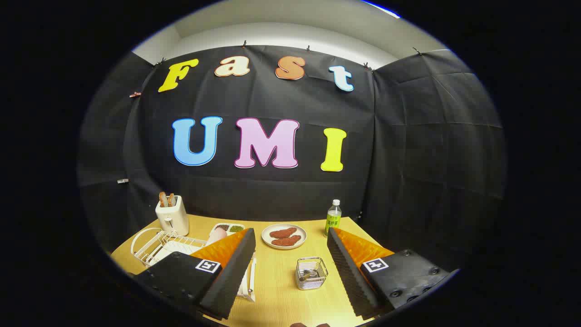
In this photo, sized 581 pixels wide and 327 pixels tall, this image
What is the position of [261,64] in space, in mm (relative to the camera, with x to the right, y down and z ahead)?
(-211, -762, 690)

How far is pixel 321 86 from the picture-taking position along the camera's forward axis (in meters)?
0.81

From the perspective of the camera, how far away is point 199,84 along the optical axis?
0.61m

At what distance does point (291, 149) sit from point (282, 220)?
47.8 cm

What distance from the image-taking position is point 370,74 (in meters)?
0.88

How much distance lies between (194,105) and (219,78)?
0.792 feet

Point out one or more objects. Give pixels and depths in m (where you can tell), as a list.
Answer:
- table (277, 295)
- basket (311, 273): 0.344 m
- plate (174, 247)
- dish rack (147, 245)

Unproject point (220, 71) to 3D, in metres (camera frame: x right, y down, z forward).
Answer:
(-0.455, -0.690, 0.634)

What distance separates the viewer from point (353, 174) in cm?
93.3

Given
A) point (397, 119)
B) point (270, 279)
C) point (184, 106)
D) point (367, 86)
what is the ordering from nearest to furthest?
point (270, 279)
point (184, 106)
point (397, 119)
point (367, 86)

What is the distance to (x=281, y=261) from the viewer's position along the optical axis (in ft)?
1.42

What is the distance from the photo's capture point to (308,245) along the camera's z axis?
540mm

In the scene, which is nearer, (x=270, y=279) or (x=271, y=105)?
(x=270, y=279)

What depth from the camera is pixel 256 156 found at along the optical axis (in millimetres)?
762

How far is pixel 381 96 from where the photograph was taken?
862mm

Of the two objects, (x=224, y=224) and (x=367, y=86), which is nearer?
(x=224, y=224)

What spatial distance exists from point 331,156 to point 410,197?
58.4 cm

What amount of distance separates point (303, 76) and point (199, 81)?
66.6 centimetres
